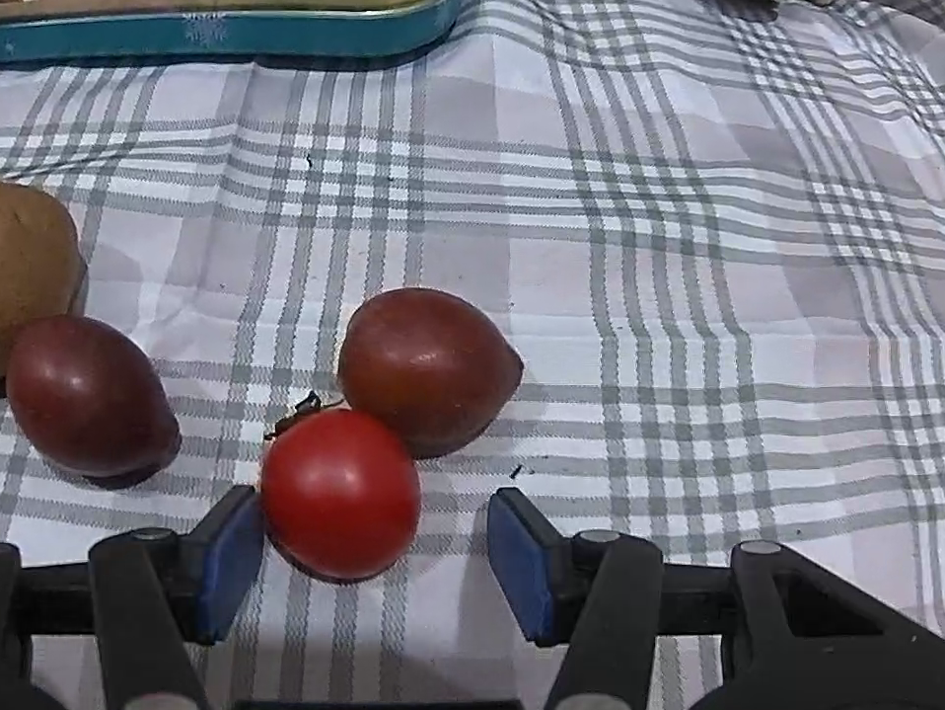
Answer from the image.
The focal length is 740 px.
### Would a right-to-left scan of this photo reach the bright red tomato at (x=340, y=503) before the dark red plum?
Yes

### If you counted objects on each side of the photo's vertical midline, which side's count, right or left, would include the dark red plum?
Left

